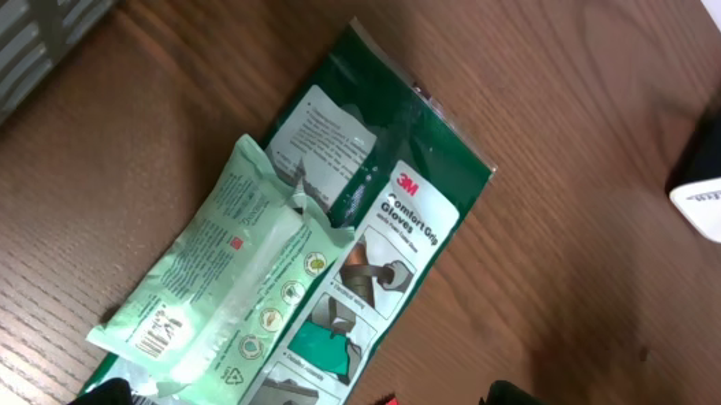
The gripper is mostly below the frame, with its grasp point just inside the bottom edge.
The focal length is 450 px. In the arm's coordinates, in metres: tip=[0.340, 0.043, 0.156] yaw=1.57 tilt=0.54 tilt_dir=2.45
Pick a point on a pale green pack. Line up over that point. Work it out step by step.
Pale green pack: at (196, 327)
Spot straight below the gripper: (205, 303)
Offset right in the picture ≈ -0.005 m
Offset up in the picture ≈ -0.012 m
Picture right, in the arm's axes = (cos(yaw), sin(yaw)) = (cos(1.57), sin(1.57)) = (0.001, 1.000)
Picture up, in the arm's axes = (-sin(yaw), cos(yaw)) = (-1.000, 0.001)
Move = offset right * picture right + offset up * picture up = -0.005 * (0.001, 1.000) + (-0.012) * (-1.000, 0.001) = (0.012, -0.005) m
Target = tip + move = (0.340, 0.043) + (0.012, -0.005) = (0.352, 0.038) m
Distance to move = sqrt(0.012^2 + (-0.005)^2) = 0.013 m
Lined up already (within 0.02 m)? 0.013 < 0.02, so yes
